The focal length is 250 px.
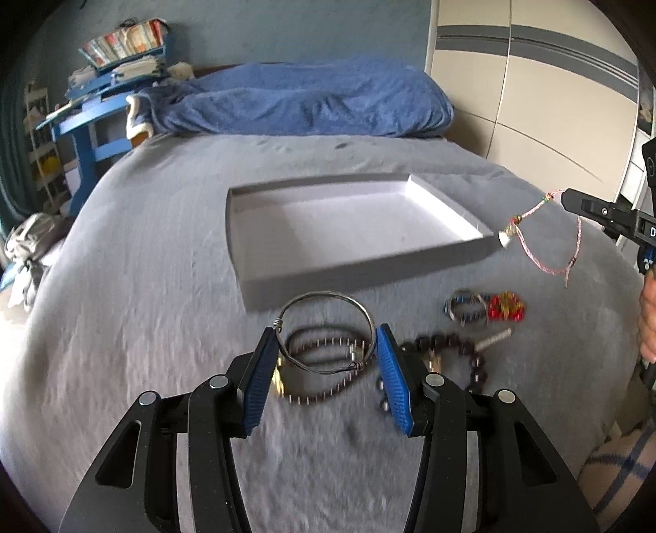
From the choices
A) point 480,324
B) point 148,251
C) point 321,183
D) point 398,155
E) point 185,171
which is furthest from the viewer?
point 398,155

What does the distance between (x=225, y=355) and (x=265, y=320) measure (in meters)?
0.04

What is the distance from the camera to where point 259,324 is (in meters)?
0.19

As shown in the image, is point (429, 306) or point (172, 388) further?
point (429, 306)

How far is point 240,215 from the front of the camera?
0.31 meters

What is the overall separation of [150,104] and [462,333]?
1.10 m

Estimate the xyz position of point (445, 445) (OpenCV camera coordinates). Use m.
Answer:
(0.030, 0.044, 0.048)

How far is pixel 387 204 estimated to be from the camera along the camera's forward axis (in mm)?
362

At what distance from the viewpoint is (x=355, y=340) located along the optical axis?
185 mm

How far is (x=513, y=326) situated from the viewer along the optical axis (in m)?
0.20

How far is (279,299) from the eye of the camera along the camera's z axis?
0.20 metres

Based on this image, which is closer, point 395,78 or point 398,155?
point 398,155

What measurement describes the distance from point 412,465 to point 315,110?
1.04m

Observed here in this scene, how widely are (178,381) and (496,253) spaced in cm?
38.6

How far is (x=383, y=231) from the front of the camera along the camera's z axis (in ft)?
1.00

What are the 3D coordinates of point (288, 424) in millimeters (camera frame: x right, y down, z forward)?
(-24, 94, 134)

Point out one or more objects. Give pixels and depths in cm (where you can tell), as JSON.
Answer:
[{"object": "blue-silver bracelet", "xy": [465, 308]}, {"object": "grey tray", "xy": [263, 283], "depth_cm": 17.8}, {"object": "dark red bead bracelet", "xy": [476, 362]}, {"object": "blue blanket", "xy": [308, 103], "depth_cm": 82.1}, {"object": "pink string bracelet", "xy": [545, 246]}, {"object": "grey bed", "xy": [144, 308], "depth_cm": 18.7}]

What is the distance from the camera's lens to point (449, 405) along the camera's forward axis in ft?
0.20
